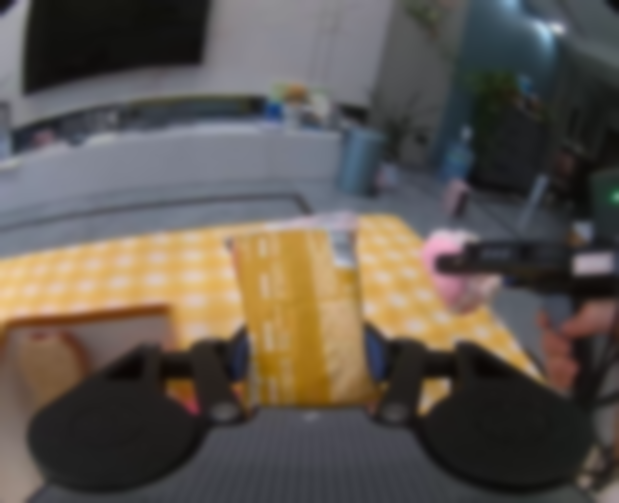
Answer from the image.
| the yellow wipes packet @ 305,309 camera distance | 0.13 m. |
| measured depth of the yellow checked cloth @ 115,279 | 0.37 m. |
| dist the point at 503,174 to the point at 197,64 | 2.78 m. |
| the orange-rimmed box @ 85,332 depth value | 0.21 m. |
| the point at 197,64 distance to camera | 1.20 m. |
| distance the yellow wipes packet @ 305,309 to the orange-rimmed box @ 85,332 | 0.23 m. |
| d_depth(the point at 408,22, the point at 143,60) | 0.39 m. |
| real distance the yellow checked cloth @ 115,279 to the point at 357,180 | 1.48 m. |
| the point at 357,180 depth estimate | 1.64 m. |
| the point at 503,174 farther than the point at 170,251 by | 1.90 m. |
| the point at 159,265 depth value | 0.41 m. |
